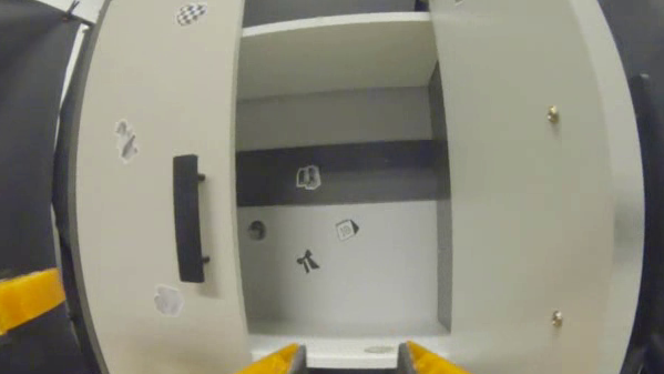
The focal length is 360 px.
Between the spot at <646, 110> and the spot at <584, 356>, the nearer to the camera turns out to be the spot at <584, 356>.
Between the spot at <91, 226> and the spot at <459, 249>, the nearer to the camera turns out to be the spot at <459, 249>.
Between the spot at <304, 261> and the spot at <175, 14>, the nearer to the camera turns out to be the spot at <175, 14>.
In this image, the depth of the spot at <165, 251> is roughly 14.3 inches.
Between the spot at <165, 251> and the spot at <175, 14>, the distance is 13.5 inches.
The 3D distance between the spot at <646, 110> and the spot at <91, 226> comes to 49.4 inches.
